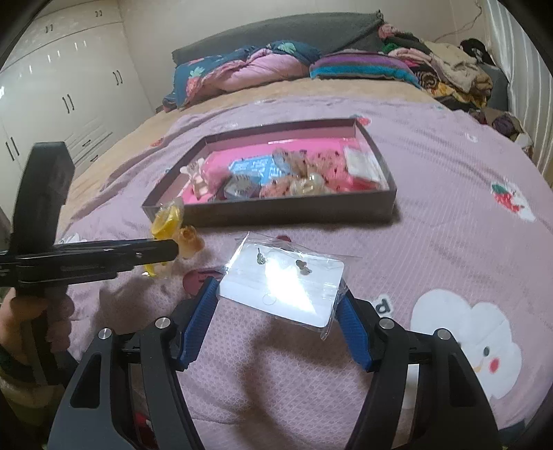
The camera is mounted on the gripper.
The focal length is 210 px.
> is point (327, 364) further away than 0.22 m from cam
nope
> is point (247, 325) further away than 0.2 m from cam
nope
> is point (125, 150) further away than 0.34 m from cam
yep
